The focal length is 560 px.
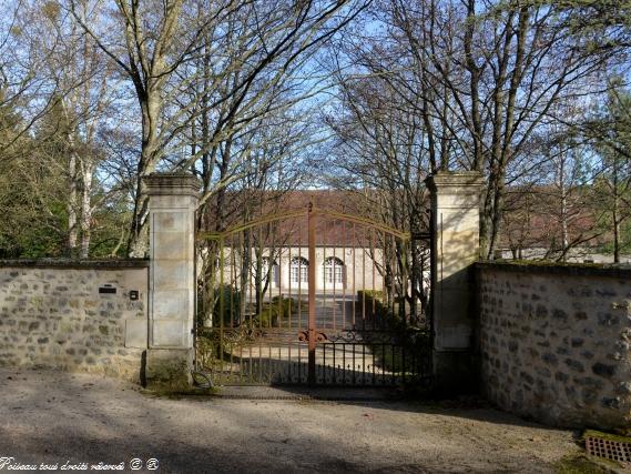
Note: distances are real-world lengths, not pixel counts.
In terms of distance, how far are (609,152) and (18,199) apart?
14391mm

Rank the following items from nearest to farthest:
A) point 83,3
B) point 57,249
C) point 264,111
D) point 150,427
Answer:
point 150,427, point 264,111, point 83,3, point 57,249

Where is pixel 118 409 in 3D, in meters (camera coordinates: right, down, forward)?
(-2.28, 1.99, 6.40)

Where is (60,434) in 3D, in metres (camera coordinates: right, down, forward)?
(-2.48, 1.92, 5.36)

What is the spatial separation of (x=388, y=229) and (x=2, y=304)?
5.80 metres

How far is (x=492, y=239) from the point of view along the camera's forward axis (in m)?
9.95

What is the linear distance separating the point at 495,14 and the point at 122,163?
1212 cm

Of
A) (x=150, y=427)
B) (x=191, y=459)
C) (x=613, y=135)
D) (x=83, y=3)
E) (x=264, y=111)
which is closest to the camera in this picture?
(x=191, y=459)

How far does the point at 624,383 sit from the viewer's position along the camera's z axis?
5.08 m

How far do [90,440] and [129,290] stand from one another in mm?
2671

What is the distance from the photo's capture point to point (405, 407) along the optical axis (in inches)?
273

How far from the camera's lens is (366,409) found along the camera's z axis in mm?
6865

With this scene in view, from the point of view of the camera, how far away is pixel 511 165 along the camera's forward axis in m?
12.4

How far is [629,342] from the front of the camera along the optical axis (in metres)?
5.06

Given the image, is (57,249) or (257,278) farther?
(57,249)

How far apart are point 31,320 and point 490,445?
643 cm

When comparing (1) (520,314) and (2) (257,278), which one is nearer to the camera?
(1) (520,314)

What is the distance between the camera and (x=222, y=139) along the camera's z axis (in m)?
9.94

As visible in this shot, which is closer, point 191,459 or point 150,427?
point 191,459

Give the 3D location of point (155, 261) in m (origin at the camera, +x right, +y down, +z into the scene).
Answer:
(-2.16, 0.33, 7.51)

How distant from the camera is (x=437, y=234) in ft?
24.2

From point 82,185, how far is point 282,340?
11.8 meters

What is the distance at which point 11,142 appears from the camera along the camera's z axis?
10214 millimetres
